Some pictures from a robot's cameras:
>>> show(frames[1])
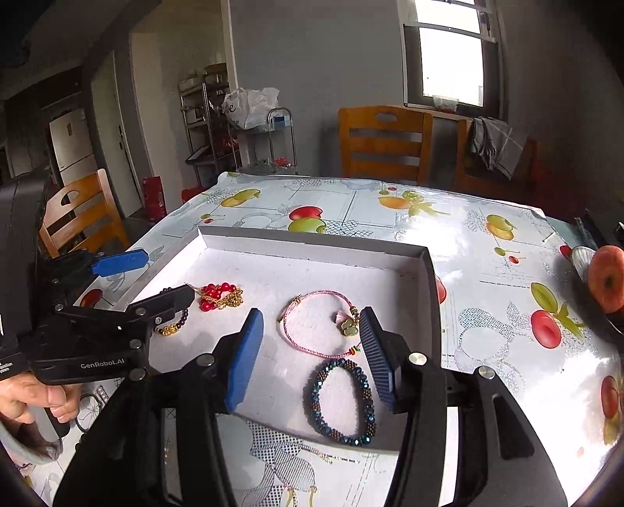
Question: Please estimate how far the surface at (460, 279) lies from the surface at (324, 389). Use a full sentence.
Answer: The surface at (460, 279) and the surface at (324, 389) sit about 19.4 centimetres from each other.

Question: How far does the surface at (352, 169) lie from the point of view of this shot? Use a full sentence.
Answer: The camera is separated from the surface at (352, 169) by 103.8 centimetres.

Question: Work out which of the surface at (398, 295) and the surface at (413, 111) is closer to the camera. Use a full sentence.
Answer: Of the surface at (398, 295) and the surface at (413, 111), the one in front from the camera's view is the surface at (398, 295).

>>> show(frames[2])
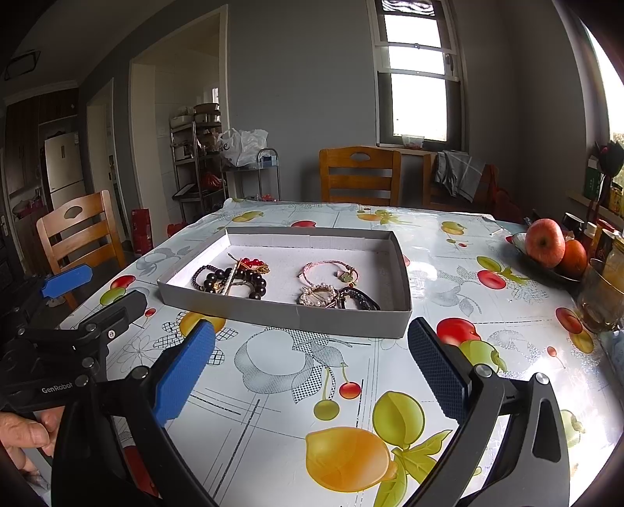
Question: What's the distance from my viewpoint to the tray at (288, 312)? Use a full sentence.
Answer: From where the picture was taken, the tray at (288, 312) is about 22.1 centimetres away.

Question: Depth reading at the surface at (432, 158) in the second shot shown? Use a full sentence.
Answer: The camera is separated from the surface at (432, 158) in the second shot shown by 100.4 centimetres.

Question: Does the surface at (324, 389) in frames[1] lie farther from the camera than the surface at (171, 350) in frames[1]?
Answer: No

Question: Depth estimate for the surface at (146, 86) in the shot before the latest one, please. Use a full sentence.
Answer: As far as I can tell, the surface at (146, 86) in the shot before the latest one is 136.7 centimetres from the camera.

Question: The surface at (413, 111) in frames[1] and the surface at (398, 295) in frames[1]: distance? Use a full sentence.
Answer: The distance of the surface at (413, 111) in frames[1] from the surface at (398, 295) in frames[1] is about 95.1 centimetres.

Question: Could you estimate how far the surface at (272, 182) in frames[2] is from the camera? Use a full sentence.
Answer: Seen from the camera, the surface at (272, 182) in frames[2] lies at a depth of 138.4 centimetres.

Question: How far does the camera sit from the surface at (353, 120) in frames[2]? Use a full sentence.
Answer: The surface at (353, 120) in frames[2] lies at roughly 116.0 centimetres from the camera.

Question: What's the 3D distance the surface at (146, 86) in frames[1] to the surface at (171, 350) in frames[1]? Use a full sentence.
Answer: A string stretched from the surface at (146, 86) in frames[1] to the surface at (171, 350) in frames[1] would measure 240.2 centimetres.

